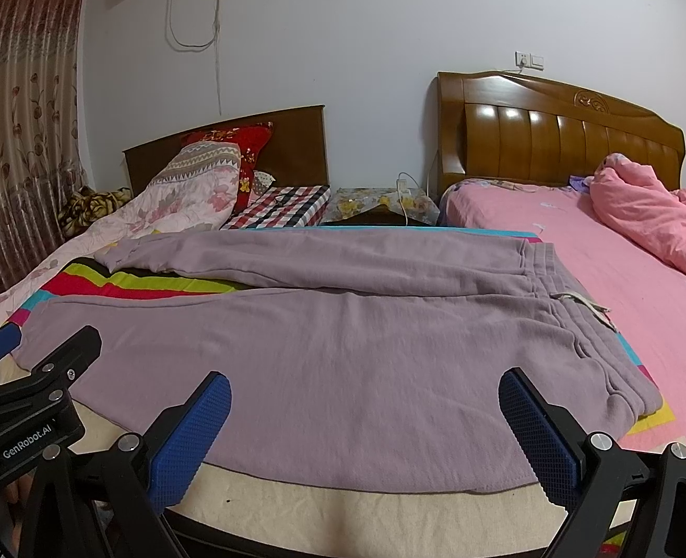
> How much larger is the depth of the waistband at (573, 315) than that of the spot at (249, 523)?
Depth difference is 12.7 cm.
> Depth reading at the spot at (168, 285)?
I'd estimate 47.4 cm.
> distance camera the spot at (551, 337)
That's 27.9 cm.
> depth of the spot at (196, 208)
It's roughly 124.7 cm from the lens.
> please estimate depth for the spot at (571, 77)
Around 121.4 cm.
